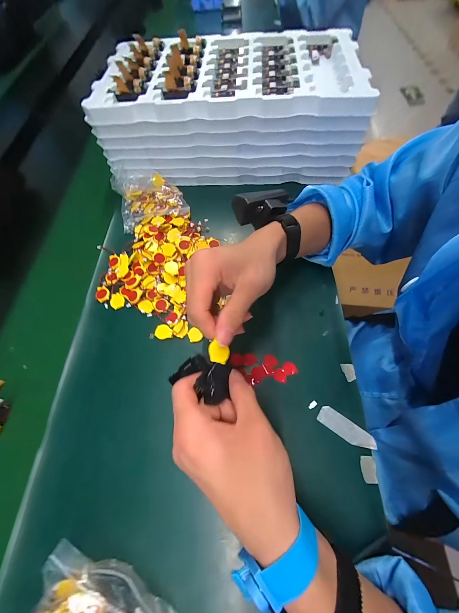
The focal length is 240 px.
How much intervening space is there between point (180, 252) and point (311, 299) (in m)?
0.20

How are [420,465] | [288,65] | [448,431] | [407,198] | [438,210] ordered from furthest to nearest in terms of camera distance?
1. [288,65]
2. [420,465]
3. [407,198]
4. [438,210]
5. [448,431]

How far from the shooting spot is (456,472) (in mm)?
196

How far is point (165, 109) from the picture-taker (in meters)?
0.34

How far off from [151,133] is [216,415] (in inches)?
16.36

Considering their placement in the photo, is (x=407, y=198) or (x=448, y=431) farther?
(x=407, y=198)

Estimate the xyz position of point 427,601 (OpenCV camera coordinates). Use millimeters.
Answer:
(133, 198, 158)

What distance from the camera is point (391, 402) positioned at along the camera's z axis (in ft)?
1.16

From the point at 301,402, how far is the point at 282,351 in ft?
0.20

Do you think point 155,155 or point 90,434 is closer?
point 90,434

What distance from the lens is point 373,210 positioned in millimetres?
316

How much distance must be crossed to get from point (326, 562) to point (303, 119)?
475 mm

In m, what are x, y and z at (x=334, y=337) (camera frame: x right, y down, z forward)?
(0.135, 0.040, 0.305)

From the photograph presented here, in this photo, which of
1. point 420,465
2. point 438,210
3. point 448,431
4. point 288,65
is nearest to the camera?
point 448,431

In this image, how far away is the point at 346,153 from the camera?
0.38 metres

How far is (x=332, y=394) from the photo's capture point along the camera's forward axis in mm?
273

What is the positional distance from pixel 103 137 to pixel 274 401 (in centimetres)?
47.4

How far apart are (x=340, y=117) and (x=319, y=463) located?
44.4cm

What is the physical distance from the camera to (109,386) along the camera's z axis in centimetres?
30.8

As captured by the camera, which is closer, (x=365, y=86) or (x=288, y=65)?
(x=365, y=86)

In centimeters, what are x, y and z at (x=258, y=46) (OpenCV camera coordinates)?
(4.9, -44.1, 40.0)

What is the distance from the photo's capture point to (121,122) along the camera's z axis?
14.07 inches

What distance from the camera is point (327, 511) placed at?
0.22 meters
